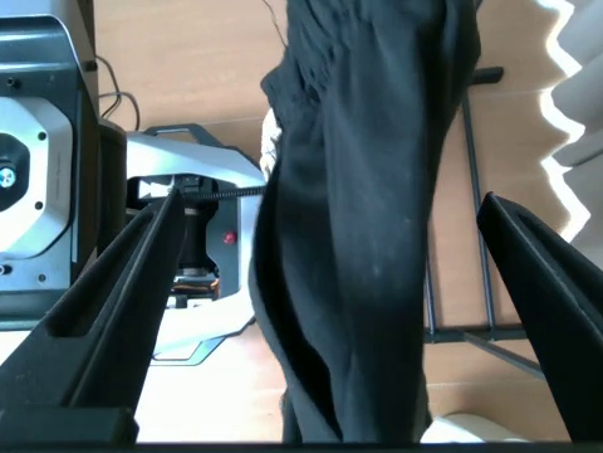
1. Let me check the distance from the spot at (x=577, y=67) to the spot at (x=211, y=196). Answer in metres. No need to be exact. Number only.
1.08
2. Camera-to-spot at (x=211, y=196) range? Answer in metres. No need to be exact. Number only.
1.03
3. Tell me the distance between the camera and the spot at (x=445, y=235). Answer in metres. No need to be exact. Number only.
1.22
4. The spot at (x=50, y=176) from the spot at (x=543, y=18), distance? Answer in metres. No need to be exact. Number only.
1.39
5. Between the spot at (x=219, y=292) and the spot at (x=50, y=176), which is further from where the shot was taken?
spot at (x=219, y=292)
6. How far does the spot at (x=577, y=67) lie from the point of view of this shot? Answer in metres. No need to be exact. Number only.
1.13
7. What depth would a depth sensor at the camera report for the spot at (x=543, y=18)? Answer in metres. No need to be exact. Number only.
1.19
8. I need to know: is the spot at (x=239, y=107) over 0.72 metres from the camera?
Yes.
